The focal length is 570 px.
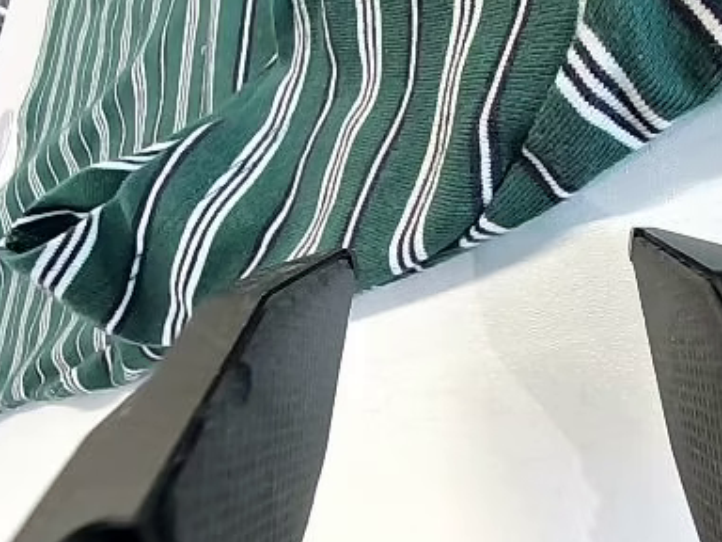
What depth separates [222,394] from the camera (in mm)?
64

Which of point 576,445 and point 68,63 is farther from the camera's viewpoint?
point 68,63

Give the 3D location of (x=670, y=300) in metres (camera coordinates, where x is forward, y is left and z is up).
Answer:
(0.078, -0.046, -0.004)

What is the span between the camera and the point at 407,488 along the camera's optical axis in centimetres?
14.7

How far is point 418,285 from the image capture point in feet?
0.506

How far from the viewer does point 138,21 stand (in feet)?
1.149

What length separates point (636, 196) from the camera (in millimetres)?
113

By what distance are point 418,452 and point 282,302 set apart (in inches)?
3.31

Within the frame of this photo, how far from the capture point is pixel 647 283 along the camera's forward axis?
0.088 metres

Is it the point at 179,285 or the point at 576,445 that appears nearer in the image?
the point at 576,445

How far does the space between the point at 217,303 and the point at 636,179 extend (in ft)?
0.290

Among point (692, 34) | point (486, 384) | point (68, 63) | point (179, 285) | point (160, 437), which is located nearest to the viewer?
point (160, 437)

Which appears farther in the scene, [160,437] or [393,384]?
[393,384]

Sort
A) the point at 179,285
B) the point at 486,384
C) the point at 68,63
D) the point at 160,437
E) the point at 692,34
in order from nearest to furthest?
the point at 160,437
the point at 692,34
the point at 486,384
the point at 179,285
the point at 68,63

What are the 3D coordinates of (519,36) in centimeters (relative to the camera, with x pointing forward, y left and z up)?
(12.6, -3.7, 5.5)

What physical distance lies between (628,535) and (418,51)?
0.128 meters

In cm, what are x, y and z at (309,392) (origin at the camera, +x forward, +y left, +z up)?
(8.6, 0.7, -1.7)

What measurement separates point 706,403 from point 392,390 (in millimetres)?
96

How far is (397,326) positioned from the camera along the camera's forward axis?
0.157 meters

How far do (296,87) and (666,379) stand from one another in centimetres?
15.9

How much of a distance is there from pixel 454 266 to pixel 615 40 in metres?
0.068

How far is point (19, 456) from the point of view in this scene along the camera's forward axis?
1.100 ft

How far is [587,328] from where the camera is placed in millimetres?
118
